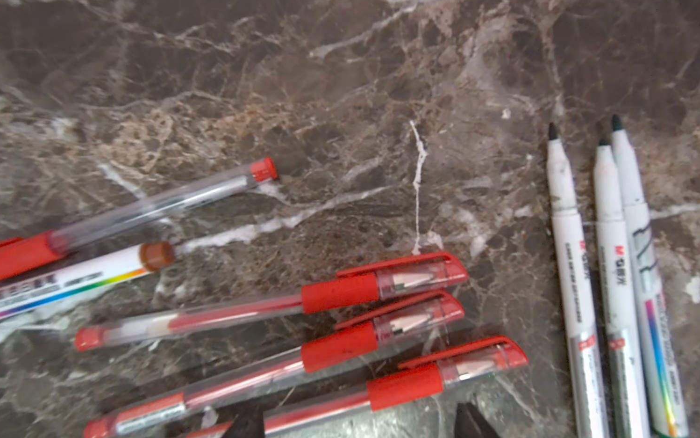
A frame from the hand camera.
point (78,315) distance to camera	12.6 centimetres
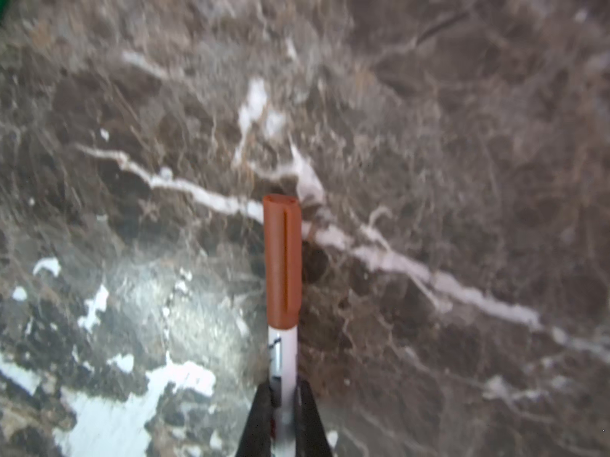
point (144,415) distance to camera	10.1 centimetres
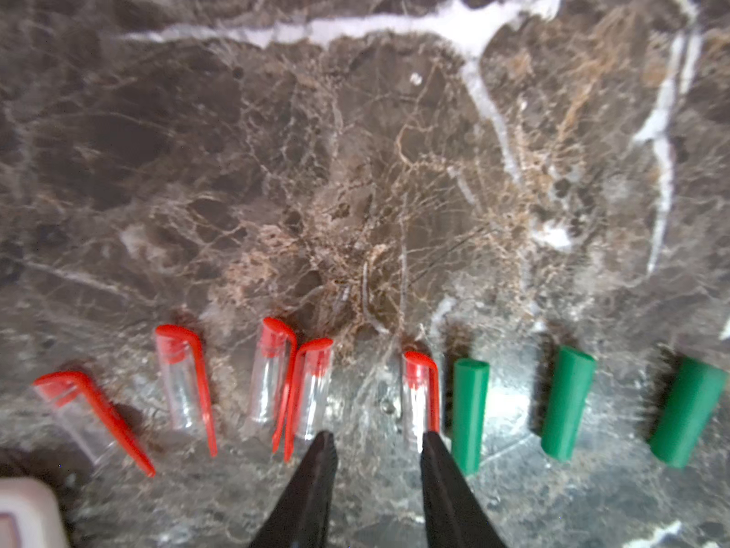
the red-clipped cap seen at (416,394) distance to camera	11.8 centimetres
